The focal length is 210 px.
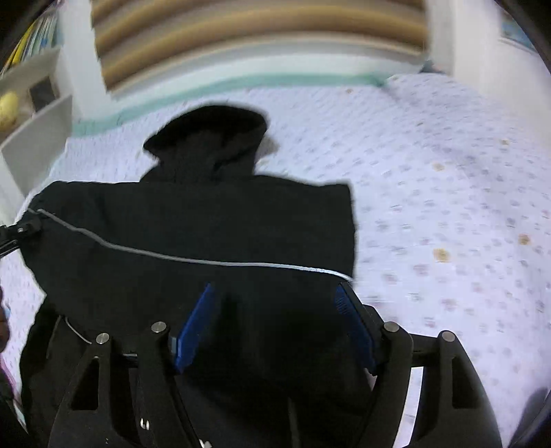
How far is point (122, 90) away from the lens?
23.70 inches

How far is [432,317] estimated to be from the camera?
16.7 cm

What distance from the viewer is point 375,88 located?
19.60 inches

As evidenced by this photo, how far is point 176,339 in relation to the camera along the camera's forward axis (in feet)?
0.215

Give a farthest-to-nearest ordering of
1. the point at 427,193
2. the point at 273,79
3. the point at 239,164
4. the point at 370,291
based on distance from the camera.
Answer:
the point at 273,79
the point at 239,164
the point at 427,193
the point at 370,291

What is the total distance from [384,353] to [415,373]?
154 millimetres

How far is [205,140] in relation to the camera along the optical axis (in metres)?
0.400

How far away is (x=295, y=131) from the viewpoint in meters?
0.429

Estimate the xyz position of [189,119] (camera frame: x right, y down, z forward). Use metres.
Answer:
(-0.187, -0.239, 0.391)

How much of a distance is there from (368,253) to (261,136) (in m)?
0.287

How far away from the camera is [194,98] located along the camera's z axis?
0.638 metres

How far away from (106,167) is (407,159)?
80.8cm

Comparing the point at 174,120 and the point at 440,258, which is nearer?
the point at 440,258

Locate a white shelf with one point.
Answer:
[35,120]

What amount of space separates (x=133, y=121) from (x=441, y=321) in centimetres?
106.8

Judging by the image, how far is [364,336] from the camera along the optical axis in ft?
0.231

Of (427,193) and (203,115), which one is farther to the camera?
(203,115)

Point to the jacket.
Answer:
(207,220)

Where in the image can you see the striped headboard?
(258,32)

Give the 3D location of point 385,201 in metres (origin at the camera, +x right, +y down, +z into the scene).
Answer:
(0.161, -0.040, 0.277)
